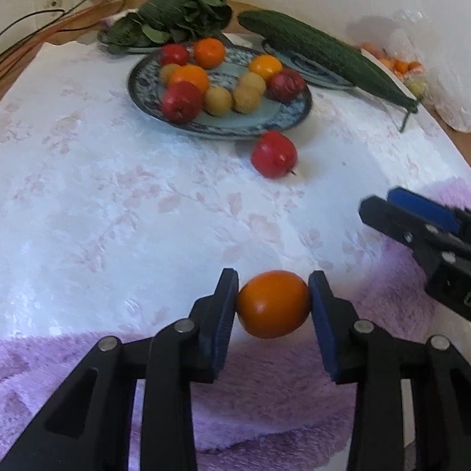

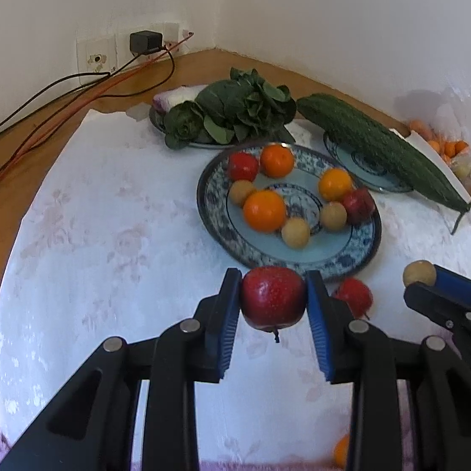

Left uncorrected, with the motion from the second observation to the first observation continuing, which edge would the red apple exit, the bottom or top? Top.
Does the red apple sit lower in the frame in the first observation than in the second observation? No.
